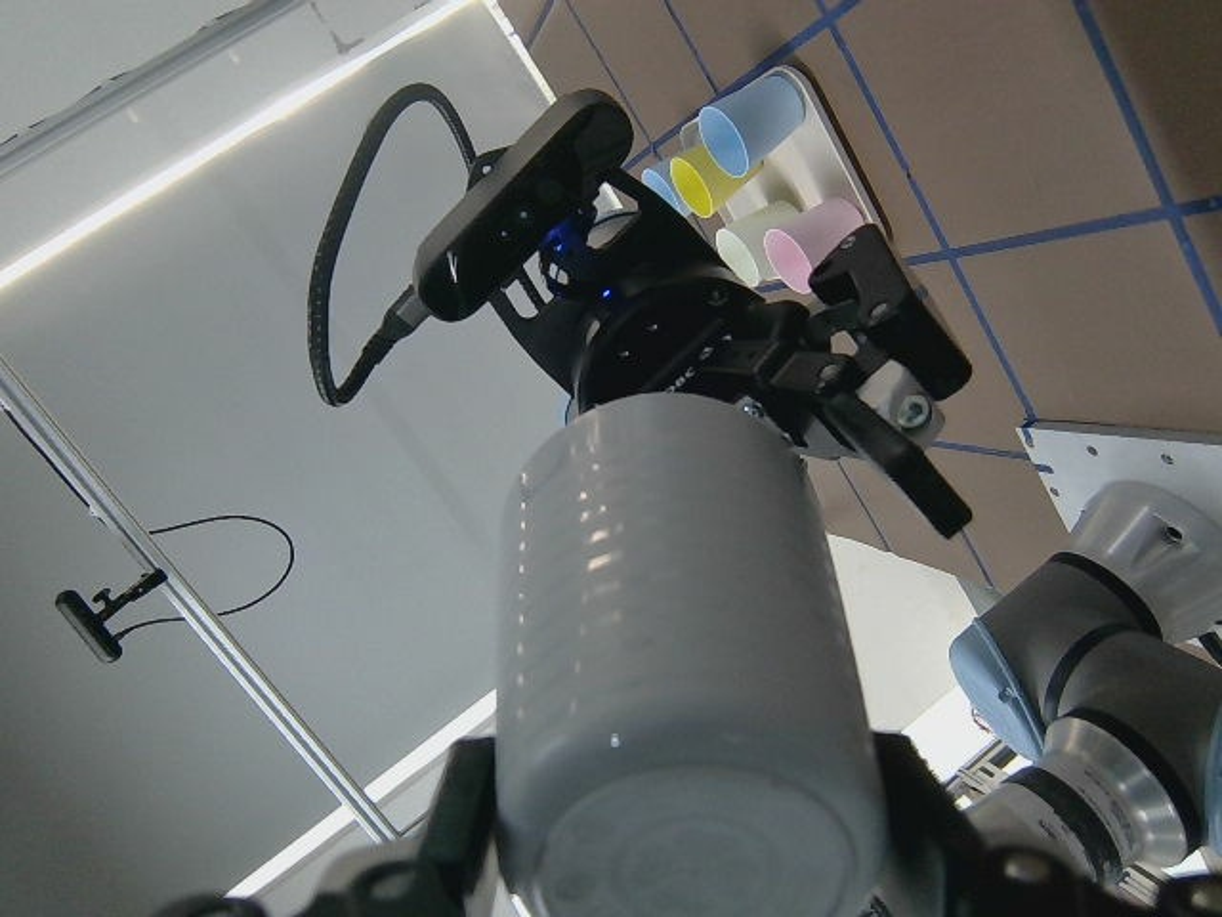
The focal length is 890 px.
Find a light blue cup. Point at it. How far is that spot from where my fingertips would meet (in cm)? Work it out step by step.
Where the fingertips would meet: at (680, 778), depth ~ 16.0 cm
Light blue cup: at (745, 125), depth ~ 84.8 cm
Ahead = object depth - fingertip depth = 84.8 - 16.0 = 68.8 cm
Right of the fingertips ~ 11.3 cm
Down from the fingertips ~ -37.6 cm
Distance = sqrt(ahead**2 + right**2 + down**2) = sqrt(68.8**2 + 11.3**2 + (-37.6)**2) = 79.2 cm
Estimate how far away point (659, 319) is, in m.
0.278
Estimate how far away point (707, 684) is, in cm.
12.1
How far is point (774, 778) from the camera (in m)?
0.118
